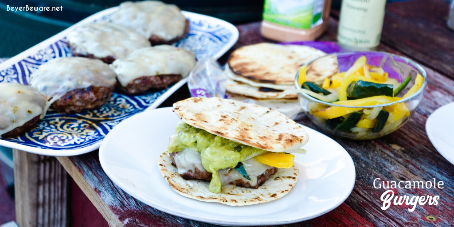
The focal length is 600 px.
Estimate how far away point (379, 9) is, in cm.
90.2
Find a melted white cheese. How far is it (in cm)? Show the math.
Pixel: (225, 173)
Edges: (173, 158), (270, 168)
Span in the image = √((270 − 173)² + (168 − 158)²) = 98 px
True span ≈ 10.0 cm
Depth = focal length × true span / span in the image = 600 × 10.0 / 98 = 61.2 cm
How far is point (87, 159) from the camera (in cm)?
68.2
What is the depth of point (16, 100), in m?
0.697
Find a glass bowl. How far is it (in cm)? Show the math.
Pixel: (366, 111)
Edges: (300, 102), (423, 89)
Span in the image = √((423 − 300)² + (102 − 89)²) = 124 px
True span ≈ 14.5 cm
Depth = focal length × true span / span in the image = 600 × 14.5 / 124 = 70.2 cm
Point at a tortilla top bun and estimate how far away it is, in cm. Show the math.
Pixel: (243, 123)
Edges: (173, 104), (307, 139)
Span in the image = √((307 − 173)² + (139 − 104)²) = 138 px
True span ≈ 14.2 cm
Depth = focal length × true span / span in the image = 600 × 14.2 / 138 = 61.7 cm
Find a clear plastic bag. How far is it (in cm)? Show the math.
Pixel: (215, 87)
Edges: (190, 73), (300, 115)
Span in the image = √((300 − 190)² + (115 − 73)²) = 118 px
True span ≈ 15.9 cm
Depth = focal length × true span / span in the image = 600 × 15.9 / 118 = 80.8 cm
